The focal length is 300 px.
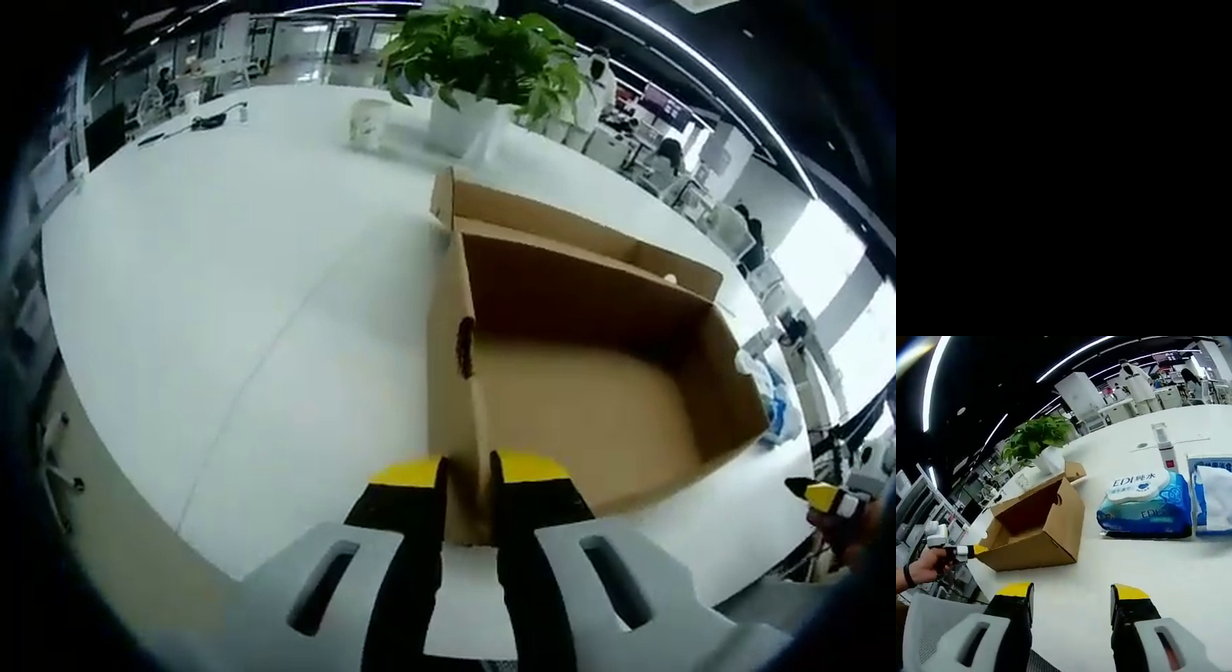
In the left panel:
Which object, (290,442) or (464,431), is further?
(290,442)

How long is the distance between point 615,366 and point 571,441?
0.099 meters

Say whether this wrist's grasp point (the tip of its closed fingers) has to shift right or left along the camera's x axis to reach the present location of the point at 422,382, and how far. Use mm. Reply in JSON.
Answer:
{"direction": "left", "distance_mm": 23}

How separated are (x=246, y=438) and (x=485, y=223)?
0.289m

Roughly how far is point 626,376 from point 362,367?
0.227 metres

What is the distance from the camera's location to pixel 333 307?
215mm

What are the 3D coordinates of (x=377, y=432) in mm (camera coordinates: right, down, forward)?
(-51, 66, 168)

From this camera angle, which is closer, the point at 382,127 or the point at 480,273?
the point at 480,273

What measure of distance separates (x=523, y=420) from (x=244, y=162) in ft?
1.724

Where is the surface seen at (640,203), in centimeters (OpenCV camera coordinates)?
(52.6, -35.6, 70.0)

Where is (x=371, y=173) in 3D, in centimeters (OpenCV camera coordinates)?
(-12.4, -21.3, 36.2)

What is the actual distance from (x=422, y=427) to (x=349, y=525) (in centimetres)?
11.8

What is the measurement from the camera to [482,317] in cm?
21.0

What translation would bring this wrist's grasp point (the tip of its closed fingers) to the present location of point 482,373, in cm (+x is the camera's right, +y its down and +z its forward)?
(1.7, -1.7, 7.6)

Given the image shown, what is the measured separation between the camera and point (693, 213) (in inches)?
114.54

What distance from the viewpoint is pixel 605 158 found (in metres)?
2.508

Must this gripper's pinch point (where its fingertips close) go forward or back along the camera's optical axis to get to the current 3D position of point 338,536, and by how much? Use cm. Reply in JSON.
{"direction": "back", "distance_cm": 6.9}

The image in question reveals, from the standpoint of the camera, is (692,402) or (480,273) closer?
(480,273)

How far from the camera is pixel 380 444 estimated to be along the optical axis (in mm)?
164

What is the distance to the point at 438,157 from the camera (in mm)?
451

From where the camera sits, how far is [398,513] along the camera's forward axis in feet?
0.233

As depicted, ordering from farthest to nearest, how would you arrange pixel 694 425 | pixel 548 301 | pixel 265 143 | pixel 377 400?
pixel 265 143, pixel 694 425, pixel 548 301, pixel 377 400

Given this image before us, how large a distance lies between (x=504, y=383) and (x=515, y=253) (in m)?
0.088

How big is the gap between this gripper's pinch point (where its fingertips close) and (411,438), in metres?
0.059

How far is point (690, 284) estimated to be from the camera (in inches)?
10.64

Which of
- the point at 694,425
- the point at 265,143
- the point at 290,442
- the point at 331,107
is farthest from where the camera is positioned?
the point at 331,107

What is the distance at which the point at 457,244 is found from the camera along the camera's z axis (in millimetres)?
153
